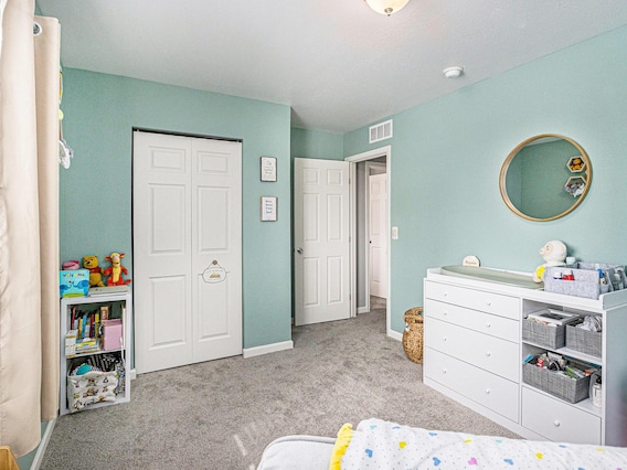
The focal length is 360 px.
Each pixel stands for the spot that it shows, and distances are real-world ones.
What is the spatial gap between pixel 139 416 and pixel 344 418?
1.40m

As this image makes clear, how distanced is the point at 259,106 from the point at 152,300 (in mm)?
2097

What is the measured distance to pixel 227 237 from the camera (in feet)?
11.6

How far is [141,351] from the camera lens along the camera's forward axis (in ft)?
10.5

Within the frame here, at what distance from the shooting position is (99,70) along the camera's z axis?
2929mm

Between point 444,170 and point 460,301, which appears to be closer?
point 460,301

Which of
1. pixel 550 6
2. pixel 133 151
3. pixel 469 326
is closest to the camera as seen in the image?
pixel 550 6

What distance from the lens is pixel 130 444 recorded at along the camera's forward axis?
2.19 m

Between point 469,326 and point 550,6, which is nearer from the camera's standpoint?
point 550,6

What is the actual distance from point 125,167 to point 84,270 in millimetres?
950

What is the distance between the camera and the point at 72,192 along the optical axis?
2912 millimetres

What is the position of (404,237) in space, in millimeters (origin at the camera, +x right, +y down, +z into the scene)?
(1002, 30, 3935)

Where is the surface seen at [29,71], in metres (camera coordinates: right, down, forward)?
(-1.13, -0.65, 1.47)

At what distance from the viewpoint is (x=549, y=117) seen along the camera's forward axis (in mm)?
2531

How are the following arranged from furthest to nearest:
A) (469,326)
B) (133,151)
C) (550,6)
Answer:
(133,151), (469,326), (550,6)

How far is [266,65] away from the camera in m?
2.80

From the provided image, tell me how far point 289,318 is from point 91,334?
179cm

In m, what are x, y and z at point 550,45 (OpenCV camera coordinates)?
(1.60, -1.28, 2.40)

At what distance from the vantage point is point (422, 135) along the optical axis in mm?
3653

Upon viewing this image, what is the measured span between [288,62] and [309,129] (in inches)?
77.0

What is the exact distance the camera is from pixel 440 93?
3.34 metres

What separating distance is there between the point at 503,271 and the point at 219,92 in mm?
2946

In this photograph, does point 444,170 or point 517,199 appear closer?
point 517,199
